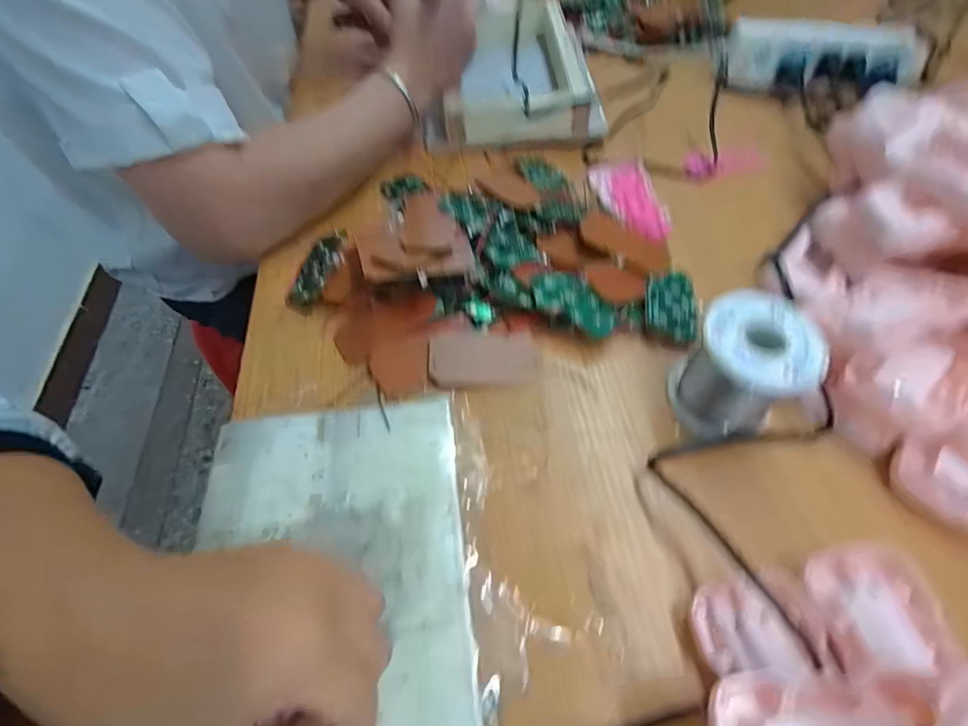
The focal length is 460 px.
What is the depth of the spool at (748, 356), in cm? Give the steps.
Edges: (671, 371), (827, 370)
Actual size ≈ 9.0 cm
Size in the image = √((827 − 671)² + (371 − 370)²) = 156 px
Depth = focal length × actual size / size in the image = 460 × 9.0 / 156 = 26.5 cm
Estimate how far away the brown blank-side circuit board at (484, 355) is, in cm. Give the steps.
Edges: (427, 361), (540, 356)
Actual size ≈ 7.5 cm
Size in the image = √((540 − 427)² + (361 − 356)²) = 113 px
Depth = focal length × actual size / size in the image = 460 × 7.5 / 113 = 30.5 cm
